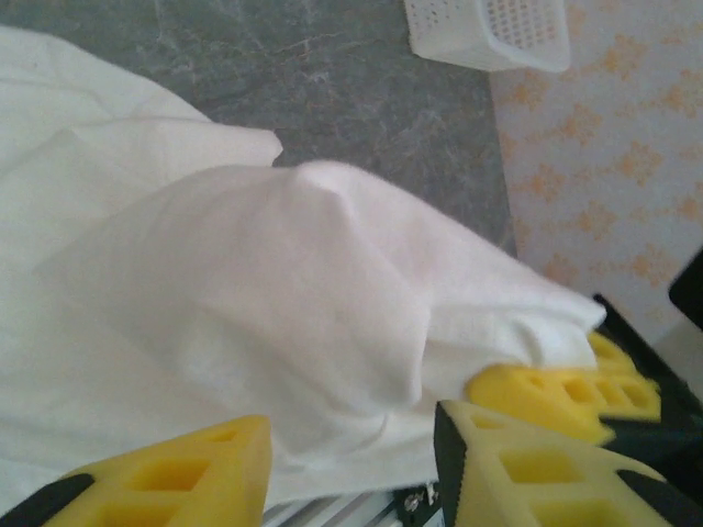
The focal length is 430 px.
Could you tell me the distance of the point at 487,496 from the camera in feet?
0.197

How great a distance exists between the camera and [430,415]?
0.141 meters

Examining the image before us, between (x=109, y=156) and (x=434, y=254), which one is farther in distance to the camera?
(x=109, y=156)

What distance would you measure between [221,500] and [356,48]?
45.2 cm

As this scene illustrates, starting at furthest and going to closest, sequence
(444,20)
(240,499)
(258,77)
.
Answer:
1. (444,20)
2. (258,77)
3. (240,499)

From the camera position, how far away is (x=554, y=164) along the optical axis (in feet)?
2.146

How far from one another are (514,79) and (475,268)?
2.179 ft

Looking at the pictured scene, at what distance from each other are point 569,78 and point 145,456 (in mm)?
719

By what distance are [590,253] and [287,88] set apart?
51.4 cm

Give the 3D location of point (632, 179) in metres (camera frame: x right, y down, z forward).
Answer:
(0.393, -0.117, 0.588)

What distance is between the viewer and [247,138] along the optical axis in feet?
0.848

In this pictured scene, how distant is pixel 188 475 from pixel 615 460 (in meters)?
0.066

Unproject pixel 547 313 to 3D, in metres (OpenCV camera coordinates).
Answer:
(0.060, 0.014, 0.127)

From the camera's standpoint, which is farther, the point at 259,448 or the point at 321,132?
the point at 321,132

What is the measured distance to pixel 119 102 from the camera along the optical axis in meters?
0.265

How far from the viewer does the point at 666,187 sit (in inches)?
22.21

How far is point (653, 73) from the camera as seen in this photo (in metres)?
0.551

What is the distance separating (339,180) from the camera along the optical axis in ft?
0.383

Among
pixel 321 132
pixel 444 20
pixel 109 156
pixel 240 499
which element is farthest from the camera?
pixel 444 20

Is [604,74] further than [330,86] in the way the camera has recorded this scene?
Yes

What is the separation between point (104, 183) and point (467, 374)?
7.58 inches

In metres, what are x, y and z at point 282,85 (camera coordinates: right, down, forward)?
(-0.054, -0.153, 0.366)

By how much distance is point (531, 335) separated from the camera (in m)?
0.127
